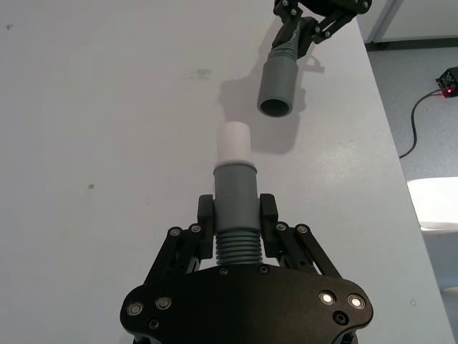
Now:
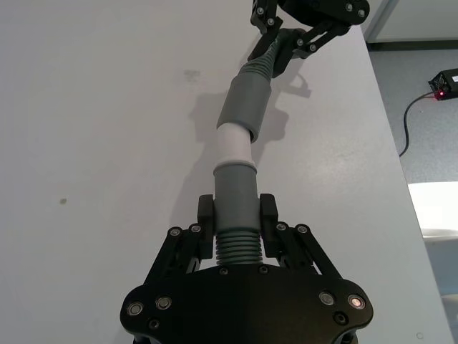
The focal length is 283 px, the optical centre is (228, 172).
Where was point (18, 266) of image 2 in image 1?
[55, 241]
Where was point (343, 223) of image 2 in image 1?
[342, 203]
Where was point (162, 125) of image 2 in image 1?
[178, 118]
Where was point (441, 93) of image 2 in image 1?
[449, 90]
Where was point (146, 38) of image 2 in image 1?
[161, 41]
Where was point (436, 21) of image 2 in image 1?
[442, 19]
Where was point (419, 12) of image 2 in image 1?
[425, 11]
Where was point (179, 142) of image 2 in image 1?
[194, 133]
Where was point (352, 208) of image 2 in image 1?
[351, 190]
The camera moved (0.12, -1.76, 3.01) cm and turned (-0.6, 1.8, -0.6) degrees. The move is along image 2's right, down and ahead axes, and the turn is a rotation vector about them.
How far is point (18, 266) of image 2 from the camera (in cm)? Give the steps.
In image 1: (55, 241)
Lens distortion: small
Without the rotation = (55, 241) rotated by (0.6, -1.8, 0.6) degrees = (42, 237)
Shift in y = 237 - 266 = -29 px
Pixels from centre = 237 - 172 = 65 px
Depth = (focal length * move down - pixels from centre * move ahead) / shift = (283 * (-1.76) - 65 * 3.01) / (-29) = (-498.08 - 195.65) / (-29) = -693.73 / (-29) = 23.9 cm
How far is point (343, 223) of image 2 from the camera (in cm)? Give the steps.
In image 1: (342, 203)
Lens distortion: small
Without the rotation = (342, 203) rotated by (0.6, -1.8, 0.6) degrees = (331, 201)
Shift in y = 201 - 223 = -22 px
Pixels from centre = 201 - 172 = 29 px
Depth = (focal length * move down - pixels from centre * move ahead) / shift = (283 * (-1.76) - 29 * 3.01) / (-22) = (-498.08 - 87.29) / (-22) = -585.37 / (-22) = 26.6 cm
